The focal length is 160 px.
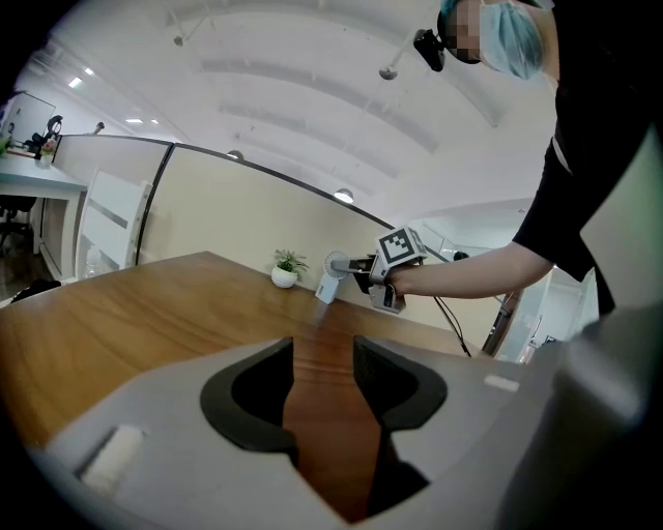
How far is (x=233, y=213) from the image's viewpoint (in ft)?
1.218

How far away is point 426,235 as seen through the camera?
11.745ft

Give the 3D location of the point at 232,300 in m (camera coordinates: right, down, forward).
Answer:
(-0.145, 0.058, 0.214)

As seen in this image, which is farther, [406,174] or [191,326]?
[406,174]

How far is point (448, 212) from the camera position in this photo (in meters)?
2.161

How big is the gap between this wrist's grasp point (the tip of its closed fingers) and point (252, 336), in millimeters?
112

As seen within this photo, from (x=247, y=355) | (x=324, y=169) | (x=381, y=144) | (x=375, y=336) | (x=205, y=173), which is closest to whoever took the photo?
(x=247, y=355)

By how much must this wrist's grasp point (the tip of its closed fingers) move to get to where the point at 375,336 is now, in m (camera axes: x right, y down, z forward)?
(0.088, 0.096, 0.178)

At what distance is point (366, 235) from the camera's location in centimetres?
44.3

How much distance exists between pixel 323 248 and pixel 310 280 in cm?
9.4

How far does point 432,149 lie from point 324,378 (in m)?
4.134

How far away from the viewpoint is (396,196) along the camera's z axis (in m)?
3.725

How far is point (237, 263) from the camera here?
0.387m

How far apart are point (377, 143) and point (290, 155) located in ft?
8.736

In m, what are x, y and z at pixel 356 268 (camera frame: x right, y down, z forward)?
(0.062, 0.013, 0.329)

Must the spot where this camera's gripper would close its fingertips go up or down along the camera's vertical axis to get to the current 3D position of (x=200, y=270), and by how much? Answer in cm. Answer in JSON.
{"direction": "up", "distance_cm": 3.8}

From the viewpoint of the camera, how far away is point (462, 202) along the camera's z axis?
1.796 metres

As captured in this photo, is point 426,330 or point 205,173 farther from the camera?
point 426,330

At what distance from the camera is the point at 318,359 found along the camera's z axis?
0.558 ft

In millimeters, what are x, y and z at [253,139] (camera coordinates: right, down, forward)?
(-2234, -3726, 3721)

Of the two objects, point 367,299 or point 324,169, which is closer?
point 367,299

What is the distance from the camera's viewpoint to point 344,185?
4.890 meters

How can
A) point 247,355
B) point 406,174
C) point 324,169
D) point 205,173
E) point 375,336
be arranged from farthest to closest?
point 324,169
point 406,174
point 205,173
point 375,336
point 247,355

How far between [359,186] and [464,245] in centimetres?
352.9

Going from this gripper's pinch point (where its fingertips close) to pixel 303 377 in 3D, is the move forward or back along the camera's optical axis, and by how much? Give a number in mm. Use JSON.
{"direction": "forward", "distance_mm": 24}

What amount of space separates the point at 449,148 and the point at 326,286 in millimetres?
3671

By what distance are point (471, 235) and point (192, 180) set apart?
4852 millimetres
